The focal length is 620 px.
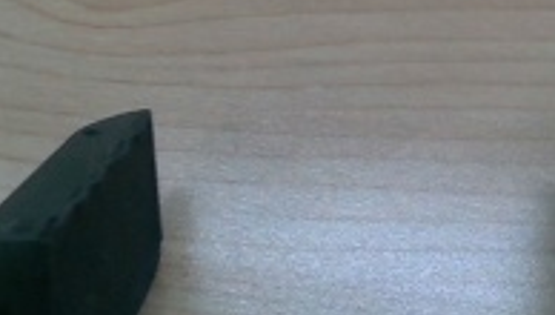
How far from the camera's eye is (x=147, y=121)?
0.287 ft

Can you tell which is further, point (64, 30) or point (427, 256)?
point (64, 30)

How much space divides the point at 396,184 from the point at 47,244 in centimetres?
6.5

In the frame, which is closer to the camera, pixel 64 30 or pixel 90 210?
pixel 90 210

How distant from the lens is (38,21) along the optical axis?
131mm

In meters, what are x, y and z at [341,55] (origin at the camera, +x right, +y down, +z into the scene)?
(0.013, -0.020, 0.123)

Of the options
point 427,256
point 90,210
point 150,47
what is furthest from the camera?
point 150,47

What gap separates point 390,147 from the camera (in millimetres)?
114

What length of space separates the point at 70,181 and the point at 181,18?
0.065 metres

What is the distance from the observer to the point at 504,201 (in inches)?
4.27

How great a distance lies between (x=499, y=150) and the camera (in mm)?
113

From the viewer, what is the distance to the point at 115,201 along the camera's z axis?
0.077m

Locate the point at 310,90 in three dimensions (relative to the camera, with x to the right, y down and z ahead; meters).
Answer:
(0.007, -0.013, 0.120)

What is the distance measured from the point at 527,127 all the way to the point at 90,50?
0.287ft

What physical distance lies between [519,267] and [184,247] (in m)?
0.057

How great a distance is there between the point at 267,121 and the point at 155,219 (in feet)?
0.104

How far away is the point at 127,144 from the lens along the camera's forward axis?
81 millimetres

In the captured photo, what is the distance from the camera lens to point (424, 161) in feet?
0.369

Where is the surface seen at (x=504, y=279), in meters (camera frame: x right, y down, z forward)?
(0.038, 0.020, 0.103)

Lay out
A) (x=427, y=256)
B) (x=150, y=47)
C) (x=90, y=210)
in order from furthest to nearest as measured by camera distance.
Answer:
1. (x=150, y=47)
2. (x=427, y=256)
3. (x=90, y=210)

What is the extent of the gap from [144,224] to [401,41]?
2.59 inches

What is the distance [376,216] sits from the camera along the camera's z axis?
109 millimetres

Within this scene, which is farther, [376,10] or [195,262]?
[376,10]
